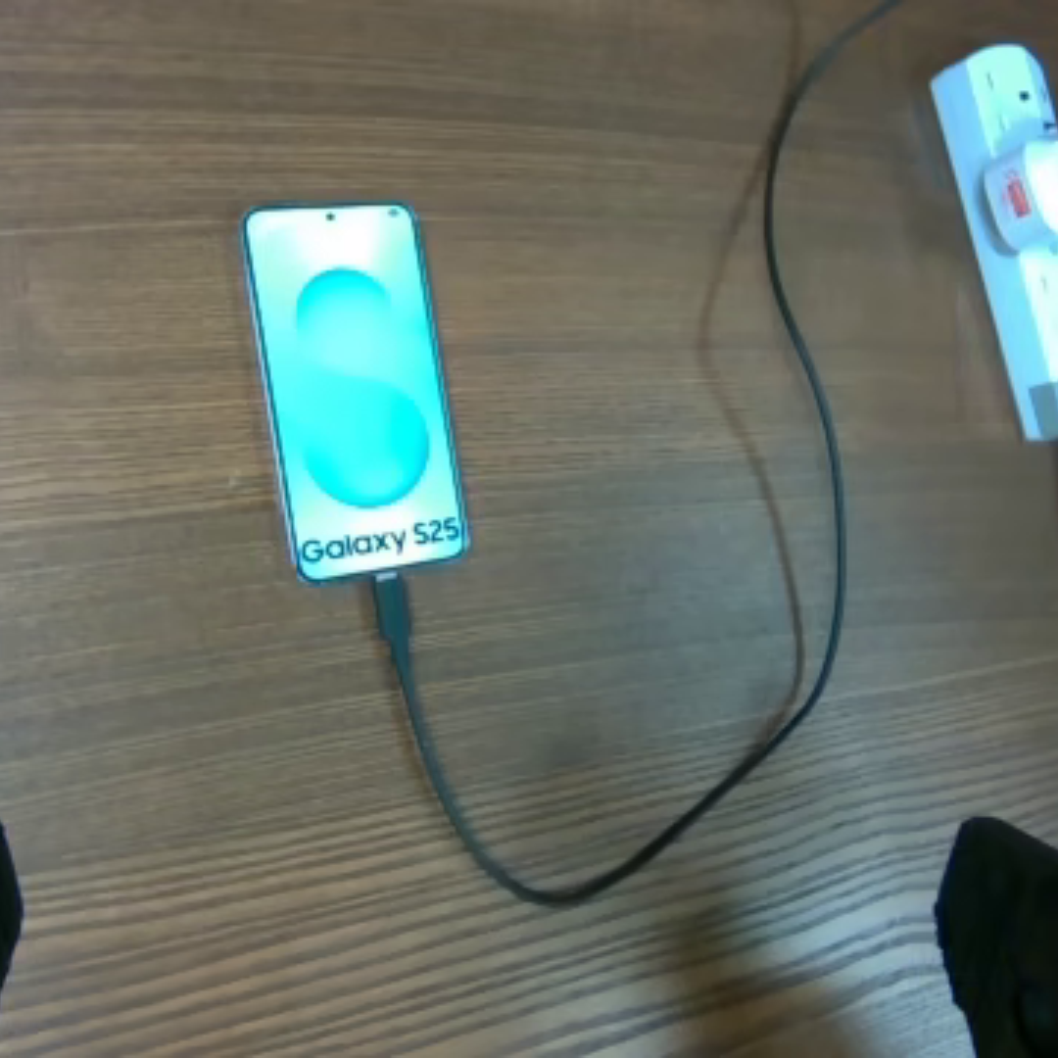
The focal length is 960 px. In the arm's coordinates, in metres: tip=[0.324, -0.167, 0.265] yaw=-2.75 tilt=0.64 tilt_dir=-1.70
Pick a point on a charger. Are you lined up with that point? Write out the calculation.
Charger: at (392, 612)
Where the gripper would land, going straight down: (219, 681)
Gap right in the picture ≈ 0.065 m
Gap up in the picture ≈ 0.027 m
Picture right, in the arm's axes = (cos(yaw), sin(yaw)) = (cos(-2.75), sin(-2.75)) = (-0.924, -0.382)
Picture up, in the arm's axes = (-sin(yaw), cos(yaw)) = (0.382, -0.924)
Move = gap right · picture right + gap up · picture up = 0.065 · (-0.924, -0.382) + 0.027 · (0.382, -0.924) = (-0.050, -0.050) m
Goal = tip + move = (0.324, -0.167) + (-0.050, -0.050) = (0.274, -0.217) m
Distance to move = √((-0.050)² + (-0.050)²) = 0.071 m
Lined up (within 0.02 m)? 0.071 ≥ 0.02, so no
